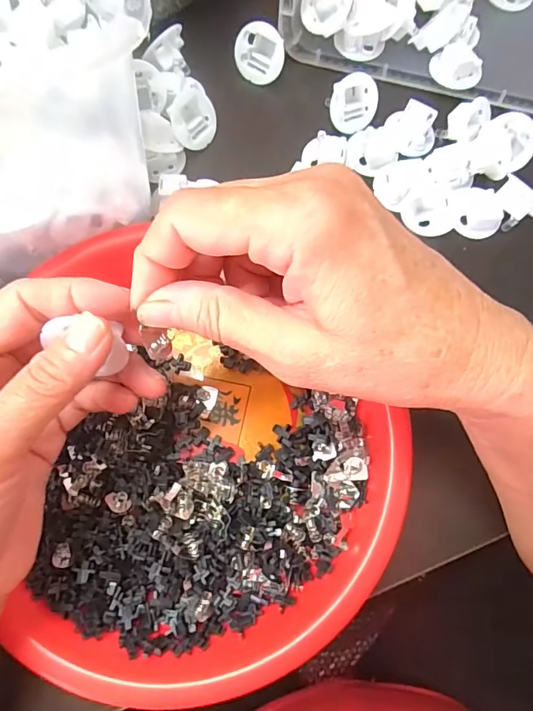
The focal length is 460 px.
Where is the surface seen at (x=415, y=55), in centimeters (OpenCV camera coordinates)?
(9.7, -19.6, 29.9)

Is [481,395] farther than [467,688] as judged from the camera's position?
No

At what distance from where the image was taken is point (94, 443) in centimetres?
23.7

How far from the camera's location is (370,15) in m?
0.284

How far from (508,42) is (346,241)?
0.305m

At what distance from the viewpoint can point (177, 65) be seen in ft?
0.949

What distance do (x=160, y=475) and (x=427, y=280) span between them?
0.160m

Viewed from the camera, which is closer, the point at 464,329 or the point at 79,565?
the point at 464,329

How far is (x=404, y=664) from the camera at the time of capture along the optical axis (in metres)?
0.434

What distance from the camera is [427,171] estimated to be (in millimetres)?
289

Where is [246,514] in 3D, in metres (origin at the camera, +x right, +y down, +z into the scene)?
(-0.010, 0.079, 0.228)

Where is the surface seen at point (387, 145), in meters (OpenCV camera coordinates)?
(0.076, -0.132, 0.289)

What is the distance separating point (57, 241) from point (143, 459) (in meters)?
0.126

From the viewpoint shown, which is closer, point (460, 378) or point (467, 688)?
point (460, 378)

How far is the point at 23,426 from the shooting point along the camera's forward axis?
0.153m

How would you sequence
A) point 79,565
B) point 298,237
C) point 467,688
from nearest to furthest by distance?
point 298,237
point 79,565
point 467,688

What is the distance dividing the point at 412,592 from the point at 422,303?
15.68 inches

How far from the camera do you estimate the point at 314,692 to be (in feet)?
1.130

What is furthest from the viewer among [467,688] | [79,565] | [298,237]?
[467,688]

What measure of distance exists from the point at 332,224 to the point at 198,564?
180 mm

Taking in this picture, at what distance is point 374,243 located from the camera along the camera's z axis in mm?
135

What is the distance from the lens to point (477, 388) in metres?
0.147

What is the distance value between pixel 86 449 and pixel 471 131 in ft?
0.955
